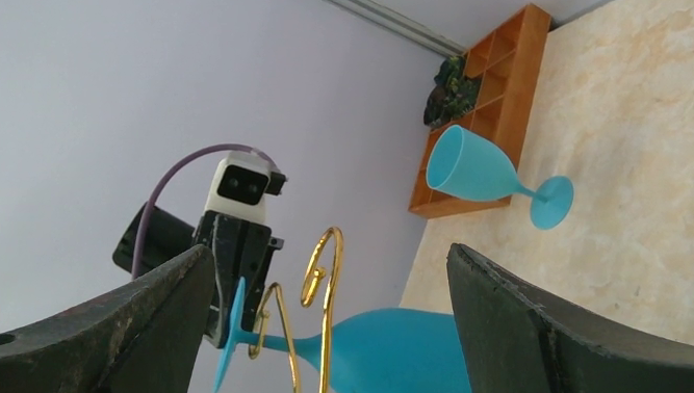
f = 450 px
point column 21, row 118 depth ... 31 inches.
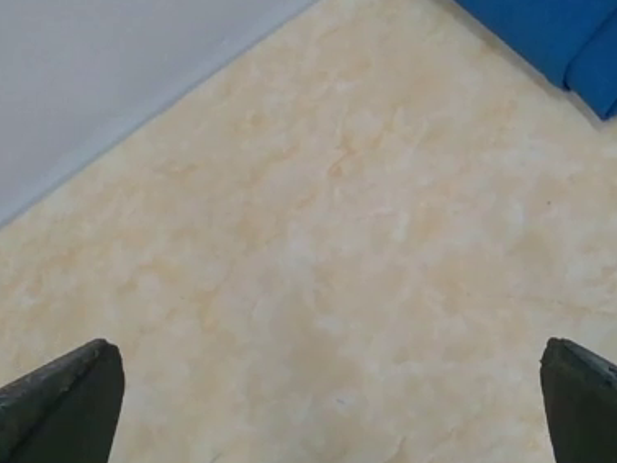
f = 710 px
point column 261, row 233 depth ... 22 inches.
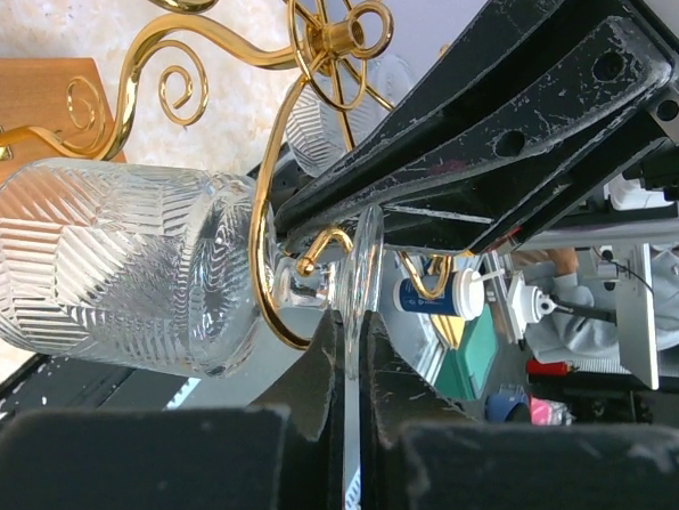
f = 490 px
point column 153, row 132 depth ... 20 inches.
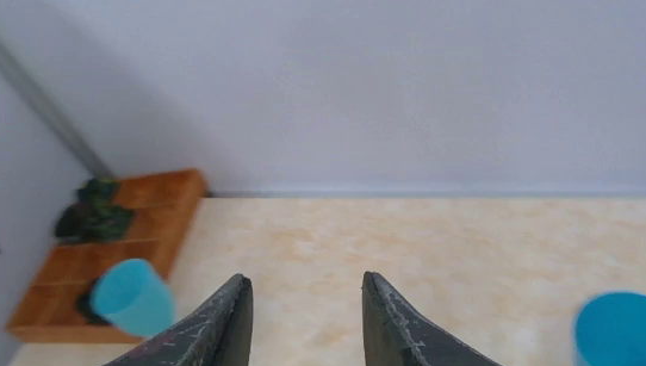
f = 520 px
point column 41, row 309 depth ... 34 inches.
